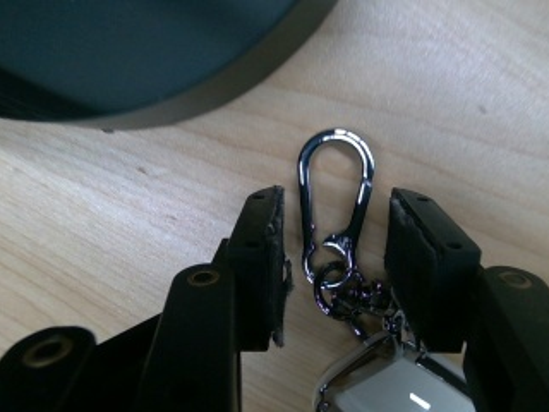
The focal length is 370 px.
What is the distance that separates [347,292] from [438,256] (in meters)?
0.045

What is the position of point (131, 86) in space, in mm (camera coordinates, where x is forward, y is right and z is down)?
(113, -42, -35)

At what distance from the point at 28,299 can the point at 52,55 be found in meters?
0.077

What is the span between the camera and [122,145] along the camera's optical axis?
11.7 cm

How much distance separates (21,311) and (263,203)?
98 mm

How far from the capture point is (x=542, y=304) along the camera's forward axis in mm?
58

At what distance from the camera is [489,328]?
0.059 metres

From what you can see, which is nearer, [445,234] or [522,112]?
[445,234]

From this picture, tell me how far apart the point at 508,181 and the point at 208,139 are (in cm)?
8.9

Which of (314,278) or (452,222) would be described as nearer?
(452,222)

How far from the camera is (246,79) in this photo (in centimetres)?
9.7

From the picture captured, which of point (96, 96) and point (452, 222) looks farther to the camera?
point (96, 96)

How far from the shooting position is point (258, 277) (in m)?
0.072

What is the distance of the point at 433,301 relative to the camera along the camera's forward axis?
0.070 m

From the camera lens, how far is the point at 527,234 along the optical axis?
0.341ft

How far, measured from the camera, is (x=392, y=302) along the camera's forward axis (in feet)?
0.308

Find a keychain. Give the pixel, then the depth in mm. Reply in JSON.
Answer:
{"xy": [337, 201], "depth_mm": 110}

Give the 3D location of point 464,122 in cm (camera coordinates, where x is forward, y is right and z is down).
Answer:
(10.2, 5.4, -2.4)
